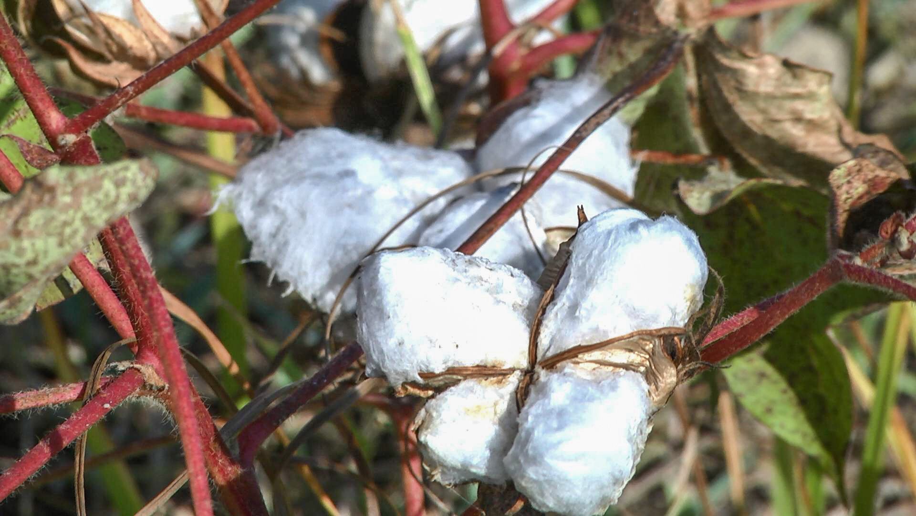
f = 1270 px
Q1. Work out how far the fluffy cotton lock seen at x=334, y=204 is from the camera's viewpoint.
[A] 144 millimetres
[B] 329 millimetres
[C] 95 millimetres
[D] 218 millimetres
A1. D

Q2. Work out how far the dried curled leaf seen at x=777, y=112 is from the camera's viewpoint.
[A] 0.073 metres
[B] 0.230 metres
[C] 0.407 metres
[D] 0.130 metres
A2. B

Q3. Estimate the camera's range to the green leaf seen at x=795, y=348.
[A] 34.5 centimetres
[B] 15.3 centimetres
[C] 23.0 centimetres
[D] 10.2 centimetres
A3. C

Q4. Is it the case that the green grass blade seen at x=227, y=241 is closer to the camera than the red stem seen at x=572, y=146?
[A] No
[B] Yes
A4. A

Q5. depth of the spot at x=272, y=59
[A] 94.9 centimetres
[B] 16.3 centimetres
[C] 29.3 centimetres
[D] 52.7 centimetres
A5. C

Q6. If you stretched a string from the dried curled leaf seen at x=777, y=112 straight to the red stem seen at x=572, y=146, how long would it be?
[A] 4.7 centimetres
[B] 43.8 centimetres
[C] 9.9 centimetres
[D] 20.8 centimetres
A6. A

